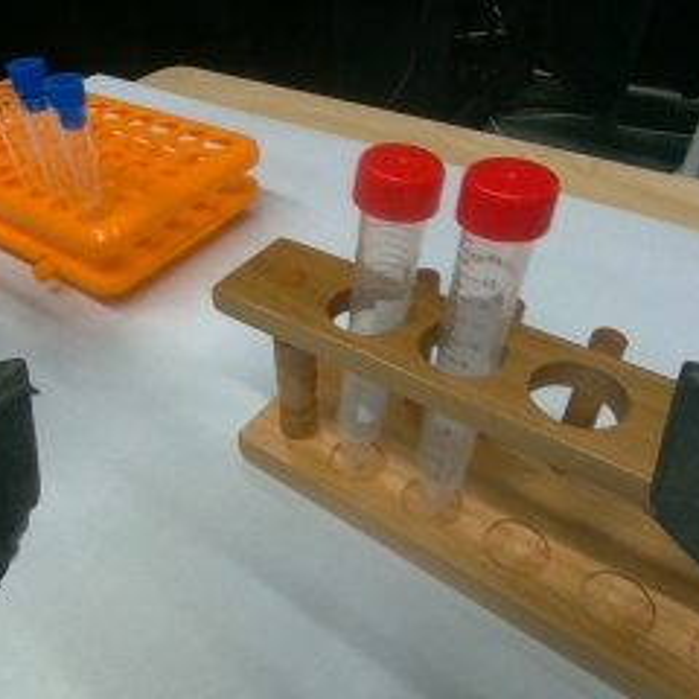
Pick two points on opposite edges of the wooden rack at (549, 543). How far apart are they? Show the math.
Real size: about 9.2 cm
Edge pixels: (457, 589), (614, 334)
Size in the image = sqrt((614 - 457)^2 + (589 - 334)^2) = 299 px
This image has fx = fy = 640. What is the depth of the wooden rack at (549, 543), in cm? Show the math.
Depth = focal length * real size / size in the image = 640 * 9.2 / 299 = 19.7 cm
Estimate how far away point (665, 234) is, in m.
0.340
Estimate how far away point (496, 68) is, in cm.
179.8
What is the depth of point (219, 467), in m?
0.251
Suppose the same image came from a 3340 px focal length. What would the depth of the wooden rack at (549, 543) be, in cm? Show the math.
Depth = focal length * real size / size in the image = 3340 * 9.2 / 299 = 102.8 cm
